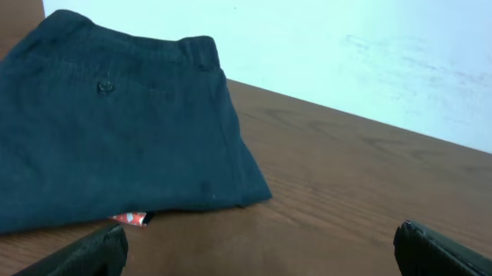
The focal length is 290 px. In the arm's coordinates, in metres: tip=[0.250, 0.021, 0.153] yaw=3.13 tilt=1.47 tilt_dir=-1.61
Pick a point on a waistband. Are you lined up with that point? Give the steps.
Waistband: pixel (68, 39)
Going straight down, the gripper lands: below the image
Gap right in the image ≈ -0.207 m
Gap up in the image ≈ 0.255 m
Image right, in the arm's axes = (cos(yaw), sin(yaw)) = (cos(3.13), sin(3.13)) = (-1.000, 0.012)
Image up, in the arm's axes = (-sin(yaw), cos(yaw)) = (-0.012, -1.000)
Move = gap right * image right + gap up * image up = -0.207 * (-1.000, 0.012) + 0.255 * (-0.012, -1.000) = (0.204, -0.257) m
Target = tip + move = (0.250, 0.021) + (0.204, -0.257) = (0.454, -0.236) m
Length of the move = sqrt(0.204^2 + (-0.257)^2) = 0.328 m
Lined up (within 0.02 m)? 0.328 >= 0.02, so no
